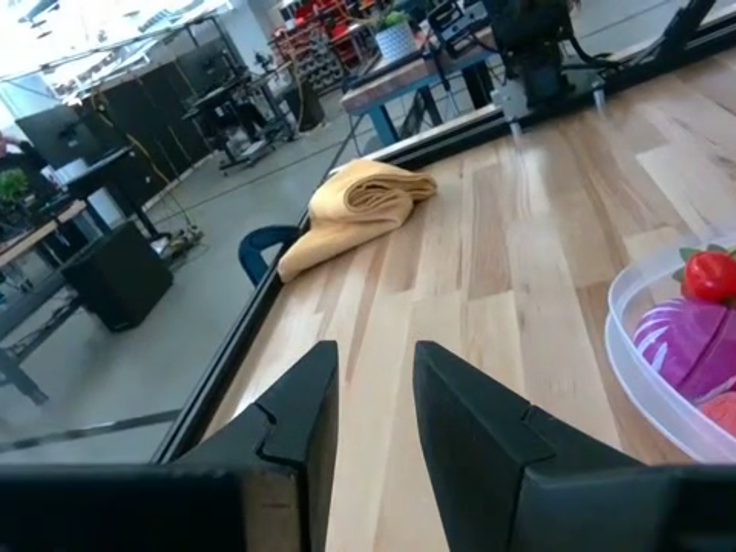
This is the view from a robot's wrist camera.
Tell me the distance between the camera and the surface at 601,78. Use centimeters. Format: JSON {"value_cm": 64.5}
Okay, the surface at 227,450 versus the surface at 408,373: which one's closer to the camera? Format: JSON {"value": "surface at 227,450"}
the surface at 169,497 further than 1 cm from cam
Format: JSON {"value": true}
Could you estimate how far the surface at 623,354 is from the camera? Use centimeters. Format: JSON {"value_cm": 24.9}
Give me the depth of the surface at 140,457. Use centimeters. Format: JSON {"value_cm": 201.5}
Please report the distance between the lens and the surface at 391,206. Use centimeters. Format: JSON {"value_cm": 59.5}
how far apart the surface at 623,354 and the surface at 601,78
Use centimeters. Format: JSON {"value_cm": 51.9}
